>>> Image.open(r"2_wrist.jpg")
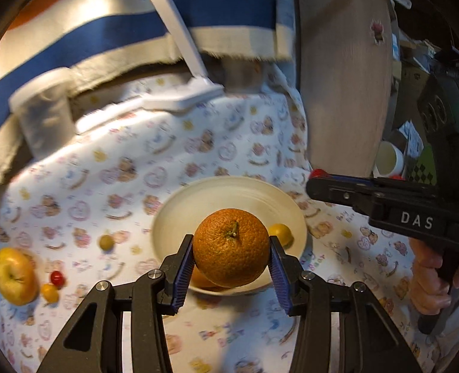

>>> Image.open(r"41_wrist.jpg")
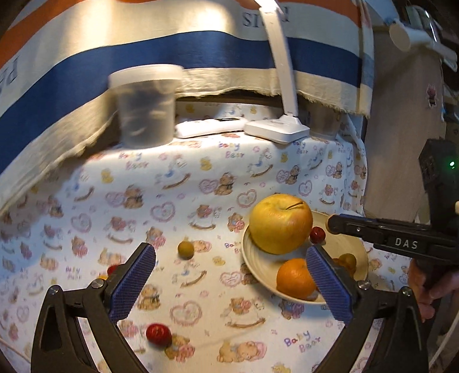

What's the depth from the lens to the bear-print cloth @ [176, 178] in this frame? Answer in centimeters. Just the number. 23.4
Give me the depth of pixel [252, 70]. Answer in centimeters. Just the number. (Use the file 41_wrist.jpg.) 31.9
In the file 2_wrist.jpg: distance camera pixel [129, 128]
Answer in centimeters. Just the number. 20.6
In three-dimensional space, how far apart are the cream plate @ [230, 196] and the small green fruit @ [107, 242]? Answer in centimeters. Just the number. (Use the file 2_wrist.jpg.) 20.3
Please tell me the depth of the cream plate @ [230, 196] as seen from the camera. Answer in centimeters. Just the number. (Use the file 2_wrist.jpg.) 29.2
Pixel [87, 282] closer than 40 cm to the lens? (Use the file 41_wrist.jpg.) yep
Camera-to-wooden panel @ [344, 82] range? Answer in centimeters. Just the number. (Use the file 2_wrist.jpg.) 26.1
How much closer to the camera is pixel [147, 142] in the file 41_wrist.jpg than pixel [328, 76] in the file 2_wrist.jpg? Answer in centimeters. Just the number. 6.3
